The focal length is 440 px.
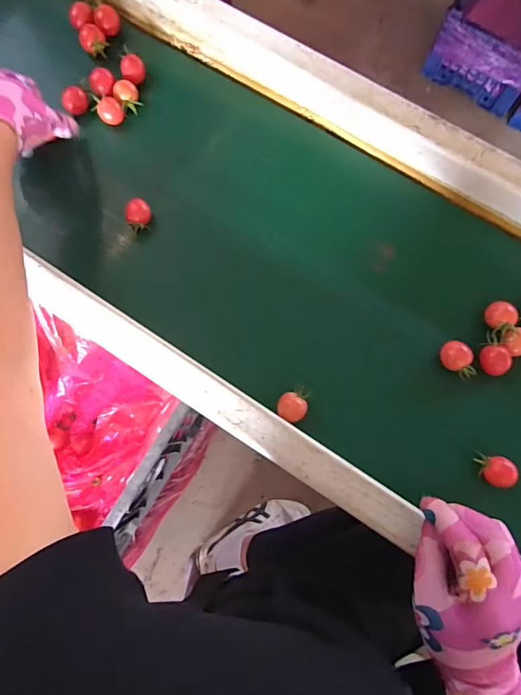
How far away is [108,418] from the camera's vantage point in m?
0.667

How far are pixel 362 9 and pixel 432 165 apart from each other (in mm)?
1004

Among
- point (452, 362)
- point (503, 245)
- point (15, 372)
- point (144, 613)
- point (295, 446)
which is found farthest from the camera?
point (503, 245)

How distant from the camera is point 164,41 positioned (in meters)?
0.517

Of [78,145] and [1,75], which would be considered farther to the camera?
[78,145]

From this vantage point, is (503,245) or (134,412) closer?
(503,245)

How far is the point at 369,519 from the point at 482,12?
1.352 m

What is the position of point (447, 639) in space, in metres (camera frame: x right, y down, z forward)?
(0.126, 0.197, 0.309)

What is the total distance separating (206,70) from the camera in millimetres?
515

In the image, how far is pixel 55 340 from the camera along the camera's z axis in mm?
588

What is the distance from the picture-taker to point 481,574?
296mm

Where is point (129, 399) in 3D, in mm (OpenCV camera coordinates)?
(-199, 75, 656)

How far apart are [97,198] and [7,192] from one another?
7.04 inches

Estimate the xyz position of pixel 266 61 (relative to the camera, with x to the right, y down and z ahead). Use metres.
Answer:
(0.005, -0.312, 0.468)

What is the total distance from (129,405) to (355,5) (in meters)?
1.213

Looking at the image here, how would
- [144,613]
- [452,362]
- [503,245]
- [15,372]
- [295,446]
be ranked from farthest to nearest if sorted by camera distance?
[503,245]
[452,362]
[295,446]
[15,372]
[144,613]

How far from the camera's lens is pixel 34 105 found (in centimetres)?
39.0

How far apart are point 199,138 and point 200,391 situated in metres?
0.309

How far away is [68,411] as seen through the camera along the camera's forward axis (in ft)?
2.244

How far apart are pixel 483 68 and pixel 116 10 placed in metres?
0.896

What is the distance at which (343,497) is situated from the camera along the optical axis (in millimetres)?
367

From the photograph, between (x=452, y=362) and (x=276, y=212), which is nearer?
(x=452, y=362)

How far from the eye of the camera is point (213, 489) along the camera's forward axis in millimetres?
924
